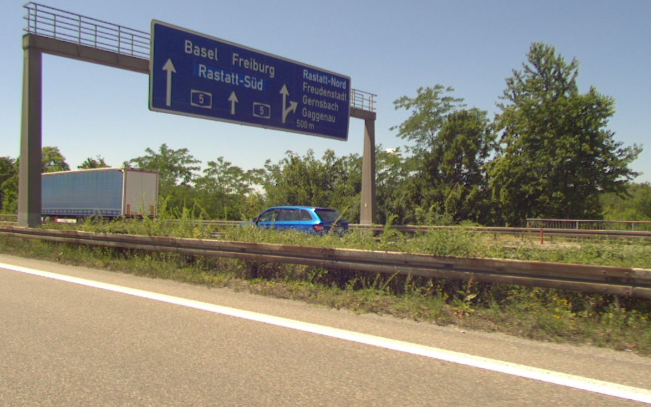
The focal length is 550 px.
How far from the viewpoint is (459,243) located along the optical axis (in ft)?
24.2

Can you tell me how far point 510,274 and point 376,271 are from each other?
1960mm

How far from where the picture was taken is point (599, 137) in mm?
26405

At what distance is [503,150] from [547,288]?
24.5 m

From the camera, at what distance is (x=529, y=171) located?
29081mm

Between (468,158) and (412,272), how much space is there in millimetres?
24699

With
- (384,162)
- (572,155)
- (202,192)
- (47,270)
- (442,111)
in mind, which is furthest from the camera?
(202,192)

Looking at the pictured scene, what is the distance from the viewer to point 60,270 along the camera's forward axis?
11727 millimetres

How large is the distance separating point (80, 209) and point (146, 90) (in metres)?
20.8

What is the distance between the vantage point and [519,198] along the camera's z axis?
30.0 m

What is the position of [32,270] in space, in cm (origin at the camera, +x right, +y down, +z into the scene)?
(-622, 138, 1169)

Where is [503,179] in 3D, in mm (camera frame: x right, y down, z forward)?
(9535, -1276, 29790)

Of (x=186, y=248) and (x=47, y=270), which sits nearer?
(x=186, y=248)

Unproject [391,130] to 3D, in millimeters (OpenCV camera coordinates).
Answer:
(4269, -4594, 35827)

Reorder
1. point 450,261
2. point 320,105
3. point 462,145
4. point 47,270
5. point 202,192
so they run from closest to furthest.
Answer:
point 450,261 < point 47,270 < point 320,105 < point 462,145 < point 202,192

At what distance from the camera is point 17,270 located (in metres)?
11.7

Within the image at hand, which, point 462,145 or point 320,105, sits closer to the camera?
point 320,105

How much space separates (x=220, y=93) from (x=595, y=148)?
17827mm

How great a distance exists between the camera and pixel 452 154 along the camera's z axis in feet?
105

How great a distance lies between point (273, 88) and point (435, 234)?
19888 mm

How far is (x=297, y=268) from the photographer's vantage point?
9.88m

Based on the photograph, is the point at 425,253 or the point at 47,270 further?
the point at 47,270

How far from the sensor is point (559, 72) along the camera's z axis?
92.0 feet
